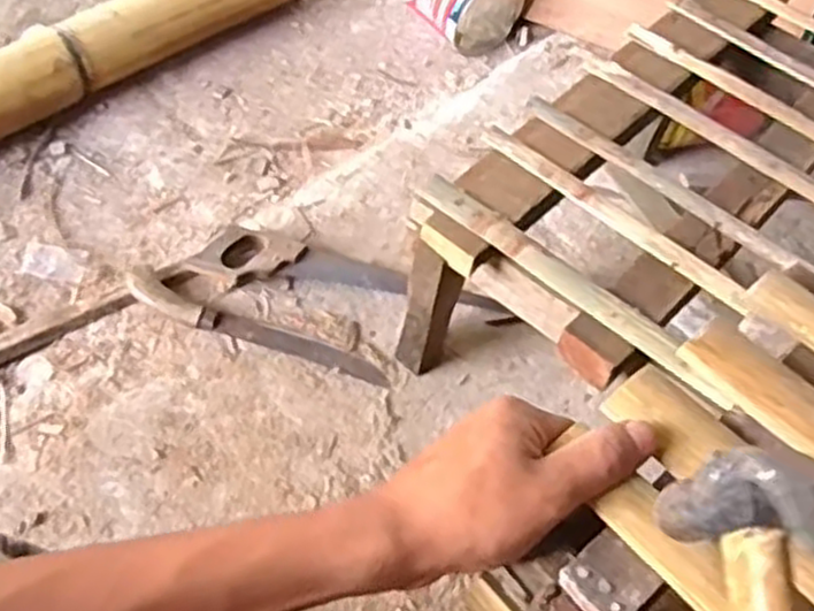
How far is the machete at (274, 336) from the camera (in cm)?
107.2
